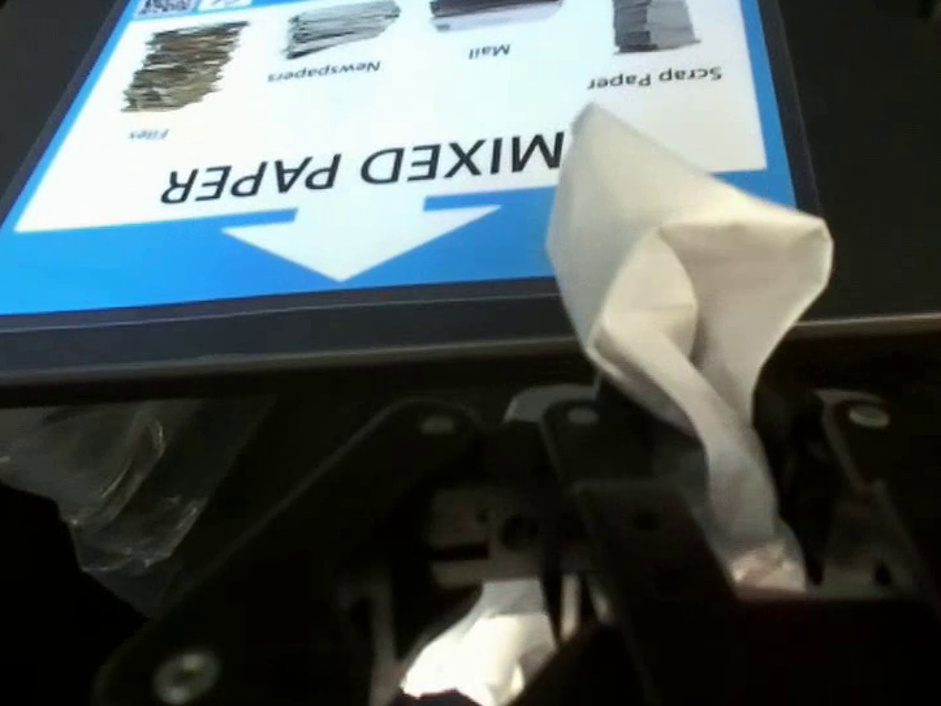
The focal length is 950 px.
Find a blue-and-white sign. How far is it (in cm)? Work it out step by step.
Location: (307, 147)
Endpoints: (36, 164), (772, 62)
Apparent size = √((772 − 36)² + (164 − 62)²) = 743 px
Real size ≈ 27.8 cm
Depth = focal length × real size ÷ apparent size = 950 × 27.8 ÷ 743 = 35.5 cm
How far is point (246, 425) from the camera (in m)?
0.48
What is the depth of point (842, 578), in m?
0.13
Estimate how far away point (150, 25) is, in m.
0.43
